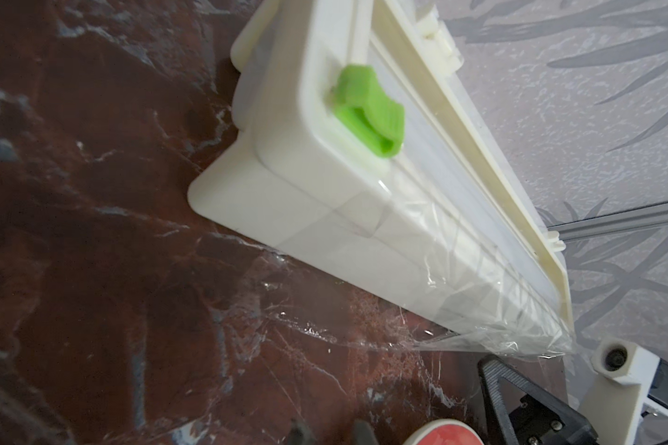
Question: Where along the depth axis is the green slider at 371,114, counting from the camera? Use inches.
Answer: 2.9 inches.

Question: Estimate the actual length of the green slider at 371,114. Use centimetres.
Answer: 2.2 centimetres.

